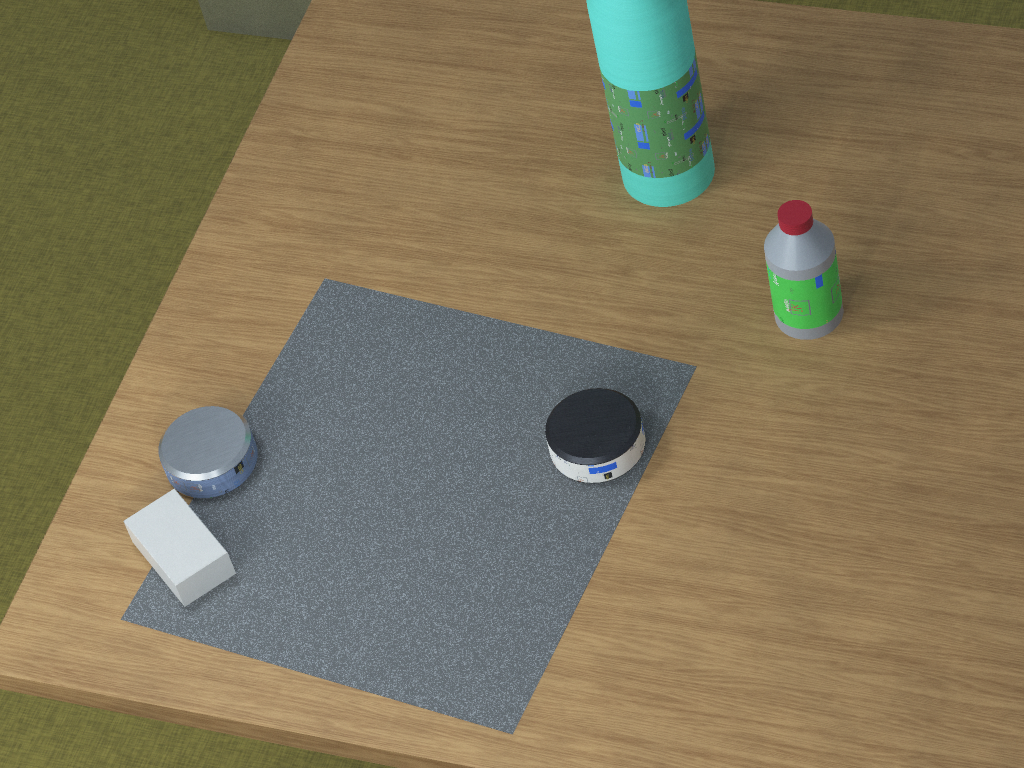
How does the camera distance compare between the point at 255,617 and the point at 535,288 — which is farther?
the point at 535,288

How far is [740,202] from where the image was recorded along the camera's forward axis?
2859 millimetres

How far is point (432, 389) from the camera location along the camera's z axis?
2.78 metres

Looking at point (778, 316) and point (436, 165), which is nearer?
point (778, 316)

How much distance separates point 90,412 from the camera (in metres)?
4.04

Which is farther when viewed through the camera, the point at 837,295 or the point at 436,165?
the point at 436,165

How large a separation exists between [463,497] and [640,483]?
157 mm

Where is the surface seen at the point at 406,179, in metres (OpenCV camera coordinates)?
(-0.102, -0.197, 2.950)

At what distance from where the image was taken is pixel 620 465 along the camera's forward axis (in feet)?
8.74

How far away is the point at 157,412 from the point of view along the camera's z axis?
9.236ft

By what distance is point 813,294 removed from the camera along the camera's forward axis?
2.69m

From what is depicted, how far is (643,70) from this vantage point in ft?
8.97

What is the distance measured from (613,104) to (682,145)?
7.7 cm

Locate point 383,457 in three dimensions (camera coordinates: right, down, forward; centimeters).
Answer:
(-11.5, 6.6, 273.7)

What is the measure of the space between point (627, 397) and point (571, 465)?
0.271 ft

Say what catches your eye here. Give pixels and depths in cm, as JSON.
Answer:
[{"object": "can", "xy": [595, 435], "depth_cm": 266.7}, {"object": "bottle", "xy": [803, 273], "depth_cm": 267.2}]

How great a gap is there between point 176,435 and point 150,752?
1024 millimetres

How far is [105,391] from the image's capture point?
406.0 cm
